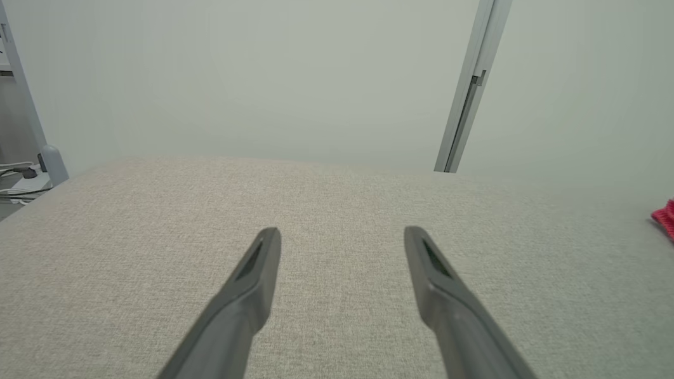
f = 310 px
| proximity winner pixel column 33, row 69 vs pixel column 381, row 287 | Pixel column 381, row 287 |
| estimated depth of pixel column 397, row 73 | 72.3 cm |
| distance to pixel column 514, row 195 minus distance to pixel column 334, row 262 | 16.2 cm |
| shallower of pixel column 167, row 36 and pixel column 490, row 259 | Pixel column 490, row 259 |
